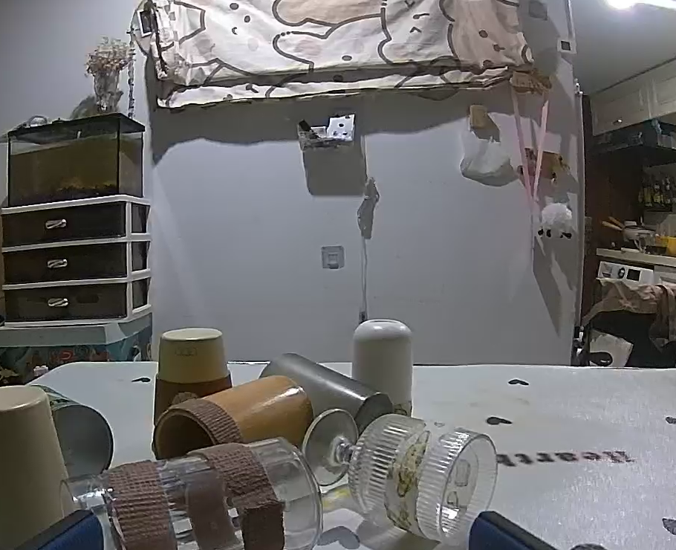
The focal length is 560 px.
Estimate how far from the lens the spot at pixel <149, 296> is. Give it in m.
1.4 metres, roughly.
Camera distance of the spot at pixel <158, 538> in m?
The camera is 0.2 metres from the spot at pixel <158, 538>.
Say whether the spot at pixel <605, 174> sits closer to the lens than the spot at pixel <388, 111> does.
no
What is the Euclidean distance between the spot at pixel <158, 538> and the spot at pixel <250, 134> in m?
About 1.3 metres, straight-line.
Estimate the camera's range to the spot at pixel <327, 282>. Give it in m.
I'd estimate 1.4 metres.
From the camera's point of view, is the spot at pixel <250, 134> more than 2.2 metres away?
no
